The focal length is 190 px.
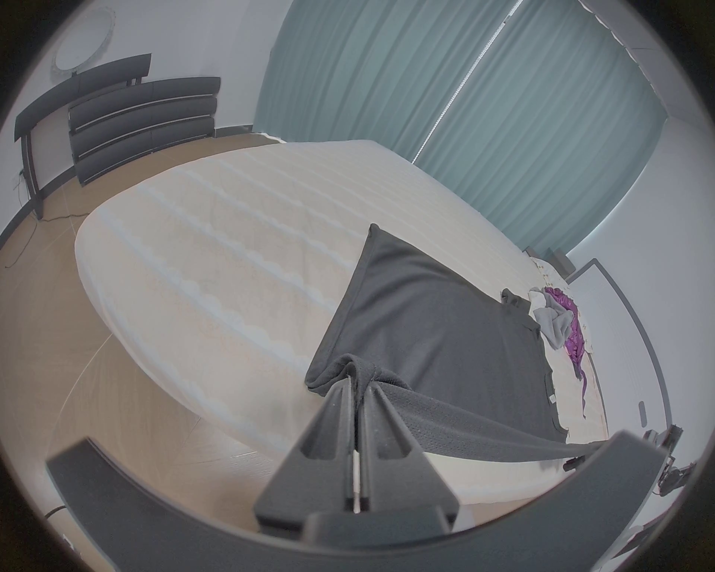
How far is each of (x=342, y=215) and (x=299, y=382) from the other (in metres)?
0.299

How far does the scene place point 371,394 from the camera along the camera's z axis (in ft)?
0.246

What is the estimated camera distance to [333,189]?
16.37 inches

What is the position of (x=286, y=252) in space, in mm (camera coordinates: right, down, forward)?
(-91, -44, 243)

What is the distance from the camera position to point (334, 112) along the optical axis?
4.364 feet

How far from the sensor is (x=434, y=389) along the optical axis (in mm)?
193

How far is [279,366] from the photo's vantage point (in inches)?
6.32

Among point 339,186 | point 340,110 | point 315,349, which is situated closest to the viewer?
point 315,349

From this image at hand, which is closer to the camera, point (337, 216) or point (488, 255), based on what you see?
point (337, 216)

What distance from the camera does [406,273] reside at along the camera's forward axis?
304 mm

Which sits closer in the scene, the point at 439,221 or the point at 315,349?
the point at 315,349

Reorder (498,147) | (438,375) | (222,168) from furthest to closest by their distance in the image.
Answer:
(498,147) → (222,168) → (438,375)

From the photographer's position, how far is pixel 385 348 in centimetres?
21.5

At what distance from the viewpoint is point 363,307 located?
24.1cm

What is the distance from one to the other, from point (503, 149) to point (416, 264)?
5.237ft

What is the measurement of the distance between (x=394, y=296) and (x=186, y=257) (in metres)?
0.271

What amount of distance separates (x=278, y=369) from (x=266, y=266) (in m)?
0.120

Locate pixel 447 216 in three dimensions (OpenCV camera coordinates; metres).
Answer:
(0.347, -0.270, 0.678)

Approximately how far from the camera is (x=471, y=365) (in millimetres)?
241

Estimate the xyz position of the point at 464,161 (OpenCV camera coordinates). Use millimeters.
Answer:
(849, -984, 1229)

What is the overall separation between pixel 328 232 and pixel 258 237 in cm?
11.1

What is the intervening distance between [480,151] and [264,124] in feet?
7.018

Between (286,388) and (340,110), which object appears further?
(340,110)
